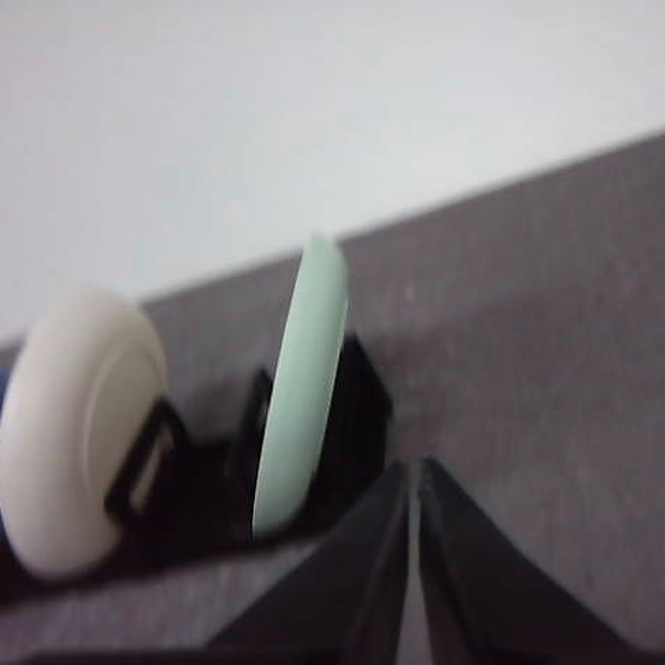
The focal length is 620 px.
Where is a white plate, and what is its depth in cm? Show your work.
Pixel: (87, 380)
Endpoints: (29, 571), (115, 296)
Size in the image = √((115 − 29)² + (571 − 296)²) = 288 px
Physical size ≈ 17.8 cm
Distance from the camera = focal length × physical size ÷ size in the image = 620 × 17.8 ÷ 288 = 38.3 cm
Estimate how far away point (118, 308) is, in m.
0.429
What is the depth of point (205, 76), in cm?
69.9
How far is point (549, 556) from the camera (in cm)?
35.5
